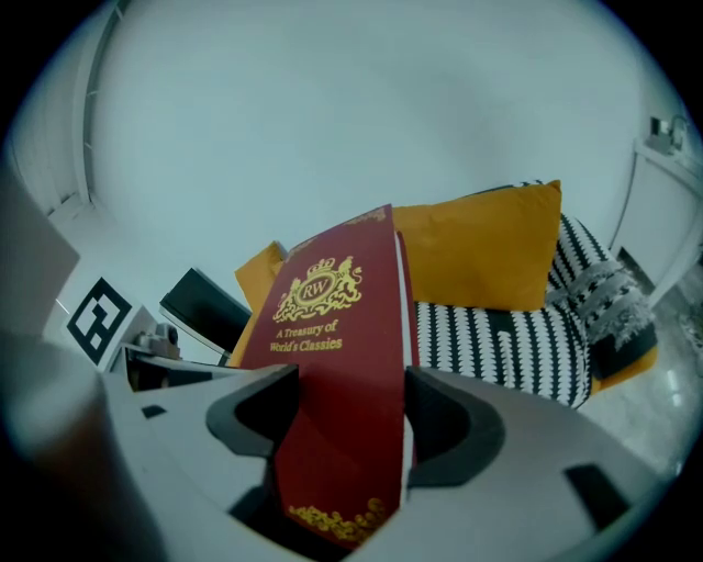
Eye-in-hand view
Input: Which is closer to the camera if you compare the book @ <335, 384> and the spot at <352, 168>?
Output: The nearer one is the book @ <335, 384>.
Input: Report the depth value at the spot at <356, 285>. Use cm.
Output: The spot at <356, 285> sits about 11 centimetres away.
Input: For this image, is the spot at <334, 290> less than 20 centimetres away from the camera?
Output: yep
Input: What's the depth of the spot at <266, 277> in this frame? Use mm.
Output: Depth: 758 millimetres.
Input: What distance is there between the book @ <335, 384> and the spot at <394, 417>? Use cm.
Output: About 4 centimetres.
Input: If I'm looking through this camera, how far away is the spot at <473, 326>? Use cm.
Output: That's 46 centimetres.
